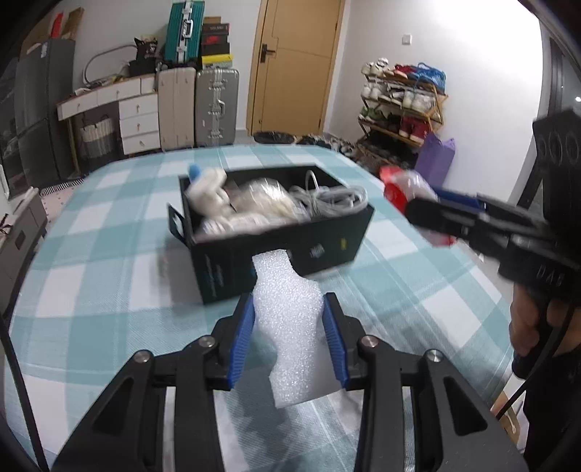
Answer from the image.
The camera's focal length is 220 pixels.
how far away is point column 282, row 324 from point column 360, row 405
I need it in mm.

104 millimetres

what is distance between point column 298, row 354 and point column 380, row 85
I need it in mm.

1834 millimetres

Depth comparison between point column 360, row 405 and point column 235, row 123: which is farther?

point column 235, row 123

Point column 130, row 287 and point column 235, row 123: distance (mm)?

1820 millimetres

Where along the depth axis is point column 282, row 324, counting from the camera (mm)?

107 millimetres

Point column 390, row 219 is how far from the camera (mm)?

353 millimetres

Looking at this photo, what's the depth of point column 298, row 354 (mm)?

102 millimetres

please estimate depth for point column 380, row 85
I need it in mm.

1274 millimetres

